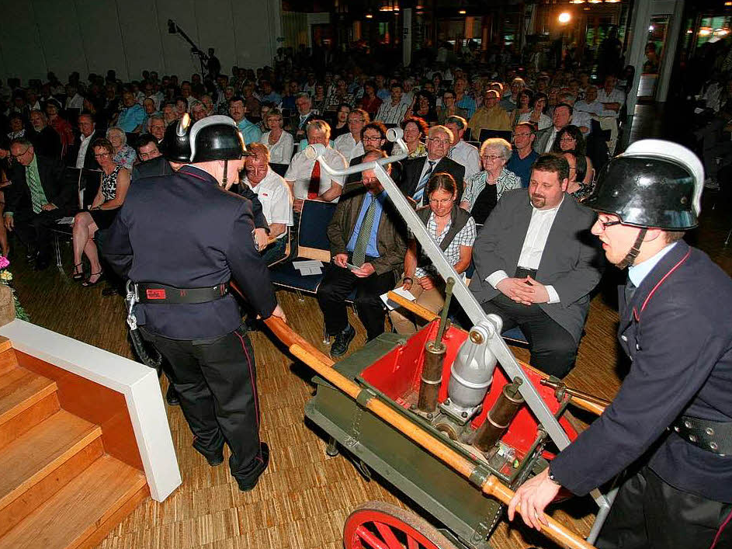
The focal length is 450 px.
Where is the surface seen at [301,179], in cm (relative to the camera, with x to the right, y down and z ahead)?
(-75, -110, 533)

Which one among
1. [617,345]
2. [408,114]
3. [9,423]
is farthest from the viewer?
[408,114]

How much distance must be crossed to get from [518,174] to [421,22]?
17.0m

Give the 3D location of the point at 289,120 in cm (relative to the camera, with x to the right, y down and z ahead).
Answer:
(-160, -324, 966)

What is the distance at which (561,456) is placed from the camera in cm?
132

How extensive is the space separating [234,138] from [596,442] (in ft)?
6.08

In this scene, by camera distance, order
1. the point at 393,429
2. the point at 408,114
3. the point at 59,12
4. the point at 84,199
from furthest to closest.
1. the point at 59,12
2. the point at 408,114
3. the point at 84,199
4. the point at 393,429

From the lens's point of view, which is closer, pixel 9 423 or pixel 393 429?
pixel 393 429

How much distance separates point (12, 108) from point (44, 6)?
595 centimetres

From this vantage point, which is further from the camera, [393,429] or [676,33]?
[676,33]

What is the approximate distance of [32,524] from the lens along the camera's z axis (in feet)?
7.28

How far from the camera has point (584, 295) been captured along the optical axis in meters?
2.84

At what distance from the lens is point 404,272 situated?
3604 millimetres

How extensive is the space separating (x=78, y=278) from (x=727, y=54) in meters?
19.2

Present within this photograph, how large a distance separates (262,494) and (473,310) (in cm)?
182

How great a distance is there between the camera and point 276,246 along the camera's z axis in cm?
409

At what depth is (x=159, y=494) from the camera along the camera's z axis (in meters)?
2.49

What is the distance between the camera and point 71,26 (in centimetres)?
1416

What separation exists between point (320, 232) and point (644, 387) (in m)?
3.26

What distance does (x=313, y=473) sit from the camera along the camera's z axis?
271 cm

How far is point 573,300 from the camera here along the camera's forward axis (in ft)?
9.26

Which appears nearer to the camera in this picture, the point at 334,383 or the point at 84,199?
the point at 334,383

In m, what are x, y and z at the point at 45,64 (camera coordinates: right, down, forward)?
(-9.92, -6.51, 14.33)
